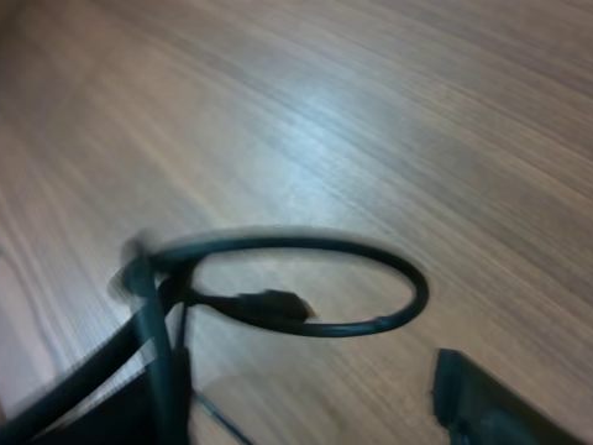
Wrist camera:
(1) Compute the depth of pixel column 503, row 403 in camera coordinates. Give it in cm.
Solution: 6.5
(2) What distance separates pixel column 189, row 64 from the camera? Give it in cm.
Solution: 49.1
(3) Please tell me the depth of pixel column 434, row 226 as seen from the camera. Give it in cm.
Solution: 33.0
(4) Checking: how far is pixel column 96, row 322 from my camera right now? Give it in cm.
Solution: 45.3
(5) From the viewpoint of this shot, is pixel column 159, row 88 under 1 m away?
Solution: yes
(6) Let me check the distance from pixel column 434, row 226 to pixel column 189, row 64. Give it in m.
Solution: 0.351
